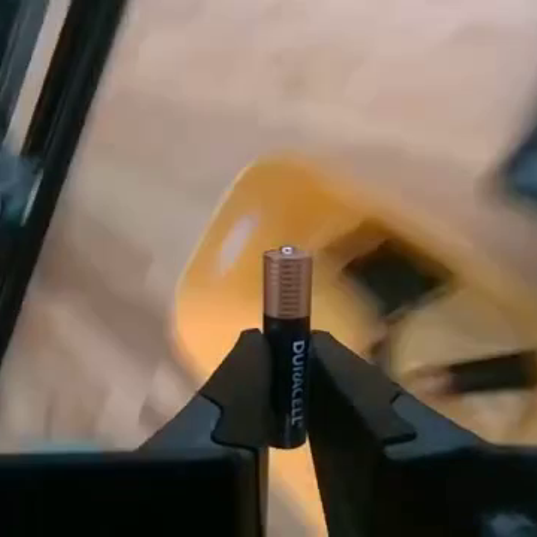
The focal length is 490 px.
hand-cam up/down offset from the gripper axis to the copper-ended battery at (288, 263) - 2.4cm up
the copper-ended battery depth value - 9.5cm
